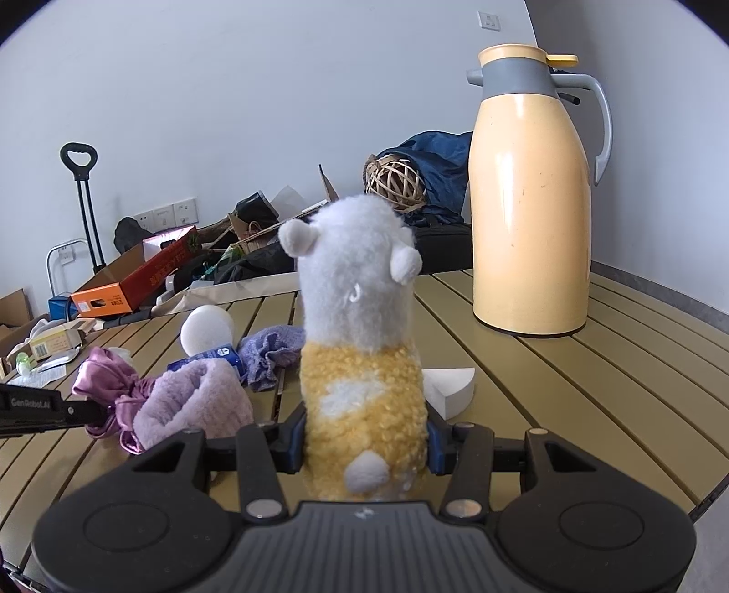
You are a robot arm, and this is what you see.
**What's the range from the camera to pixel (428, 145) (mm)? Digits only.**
922

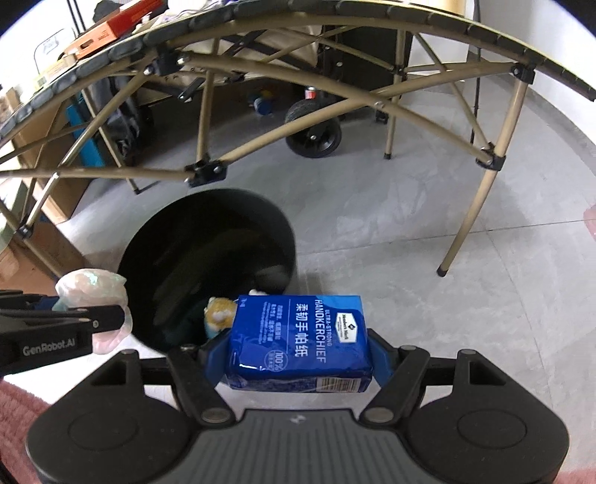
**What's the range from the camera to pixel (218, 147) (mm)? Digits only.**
893

